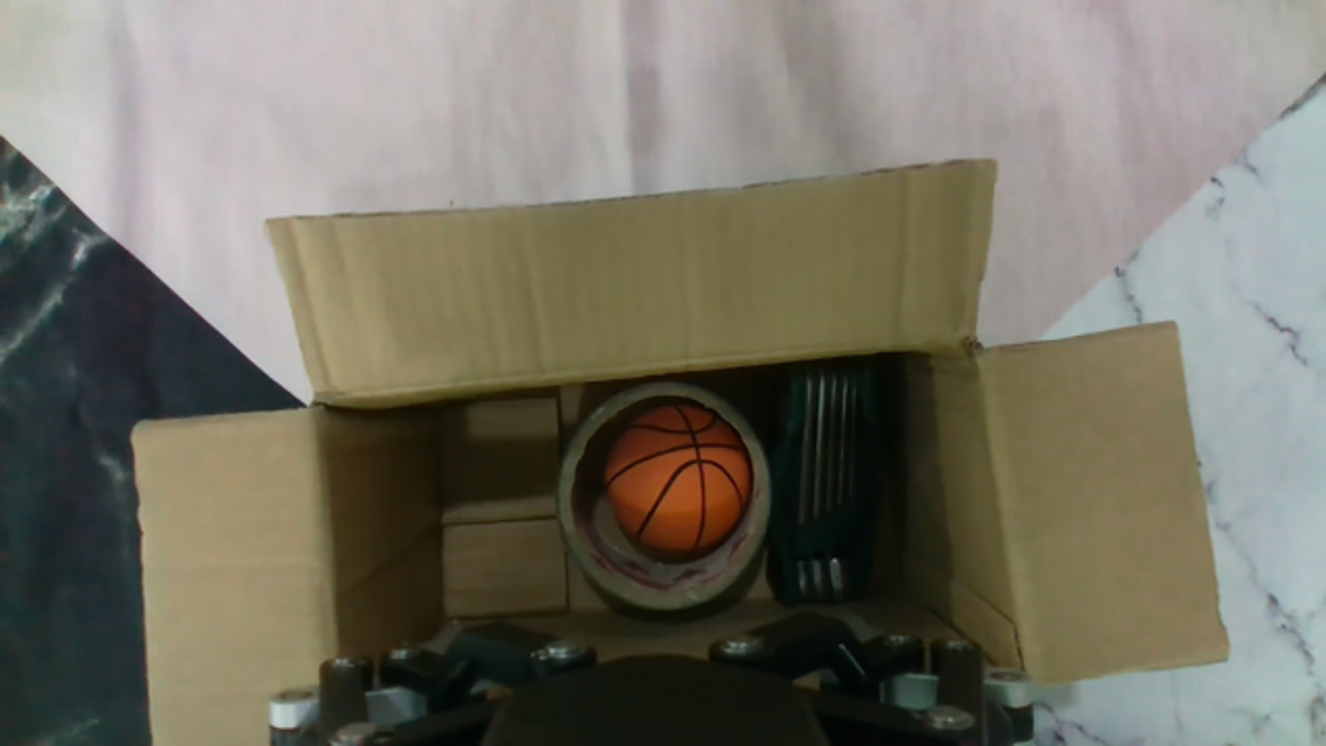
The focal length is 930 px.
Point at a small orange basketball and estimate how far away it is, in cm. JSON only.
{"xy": [678, 475], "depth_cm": 36.3}
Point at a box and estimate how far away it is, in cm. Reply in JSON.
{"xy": [620, 278], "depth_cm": 26.4}
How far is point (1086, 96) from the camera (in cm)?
43.0
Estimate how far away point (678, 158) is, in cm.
42.6
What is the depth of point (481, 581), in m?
0.408
